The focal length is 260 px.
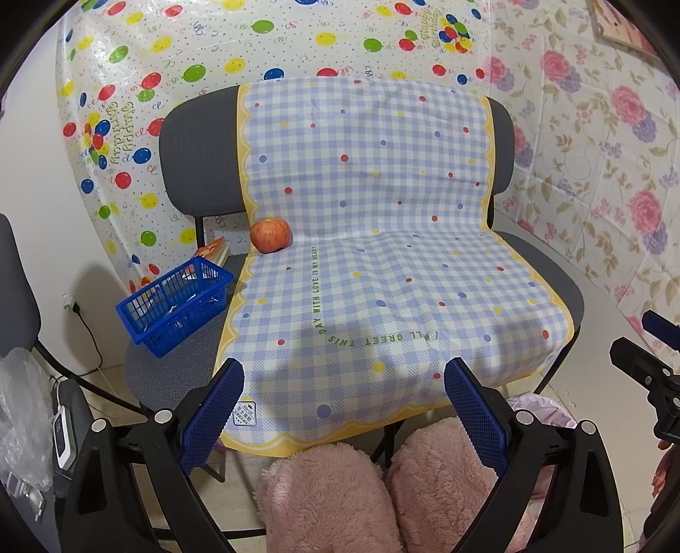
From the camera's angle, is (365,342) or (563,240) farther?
(563,240)

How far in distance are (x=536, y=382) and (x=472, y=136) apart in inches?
32.47

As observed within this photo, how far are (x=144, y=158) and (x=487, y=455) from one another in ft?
2.311

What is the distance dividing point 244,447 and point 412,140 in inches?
23.66

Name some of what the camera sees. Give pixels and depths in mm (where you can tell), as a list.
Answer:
- checked cloth (383, 238): 525 mm
- apple (271, 235): 478 mm
- blue basket (174, 306)

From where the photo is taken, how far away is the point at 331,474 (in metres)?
0.222

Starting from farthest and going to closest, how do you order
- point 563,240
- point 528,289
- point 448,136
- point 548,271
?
point 563,240 → point 448,136 → point 548,271 → point 528,289

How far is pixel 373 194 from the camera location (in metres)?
0.525

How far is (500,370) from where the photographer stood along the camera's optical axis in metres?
0.305

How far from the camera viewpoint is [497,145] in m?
0.487

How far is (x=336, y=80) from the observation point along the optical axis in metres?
0.404

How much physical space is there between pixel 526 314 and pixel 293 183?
1.581 feet

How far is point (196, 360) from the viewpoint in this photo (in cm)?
30.0

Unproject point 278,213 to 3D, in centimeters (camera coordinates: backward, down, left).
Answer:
(-51.9, -15.7, 13.2)

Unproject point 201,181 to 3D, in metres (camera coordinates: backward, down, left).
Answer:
(-0.444, -0.218, 0.285)

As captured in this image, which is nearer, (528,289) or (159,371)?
(159,371)

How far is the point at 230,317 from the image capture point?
36.3 cm

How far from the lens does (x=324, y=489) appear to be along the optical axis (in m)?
0.207
